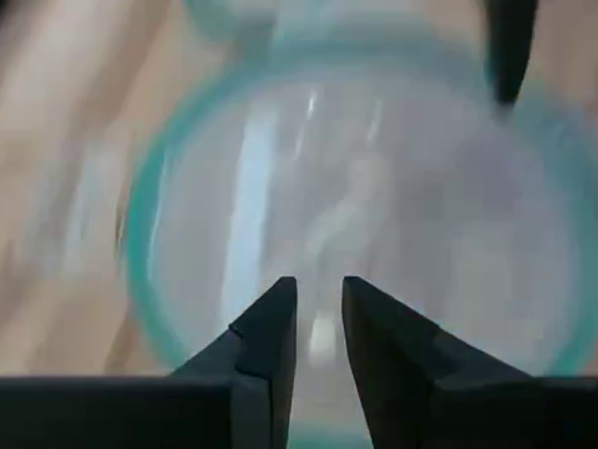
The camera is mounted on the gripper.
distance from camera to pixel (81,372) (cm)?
approx. 19.8 centimetres

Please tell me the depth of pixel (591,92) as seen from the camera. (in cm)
approx. 25.1 centimetres

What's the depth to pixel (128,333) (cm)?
approx. 20.5 centimetres

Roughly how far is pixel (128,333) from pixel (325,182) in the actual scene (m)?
approx. 0.135 metres

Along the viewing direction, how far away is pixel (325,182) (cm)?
approx. 23.5 centimetres

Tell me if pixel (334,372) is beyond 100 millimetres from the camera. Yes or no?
yes

